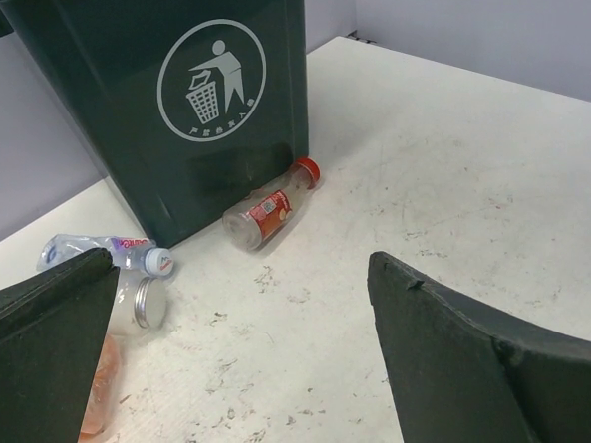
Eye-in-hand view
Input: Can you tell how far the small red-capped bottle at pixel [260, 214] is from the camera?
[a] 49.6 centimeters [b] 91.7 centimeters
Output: [a] 49.6 centimeters
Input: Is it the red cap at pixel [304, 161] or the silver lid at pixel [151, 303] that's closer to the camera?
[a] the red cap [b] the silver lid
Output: [b] the silver lid
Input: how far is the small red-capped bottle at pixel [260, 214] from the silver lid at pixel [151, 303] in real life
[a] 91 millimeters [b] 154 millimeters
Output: [b] 154 millimeters
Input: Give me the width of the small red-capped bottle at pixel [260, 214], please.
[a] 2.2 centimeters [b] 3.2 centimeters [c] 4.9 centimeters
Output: [c] 4.9 centimeters
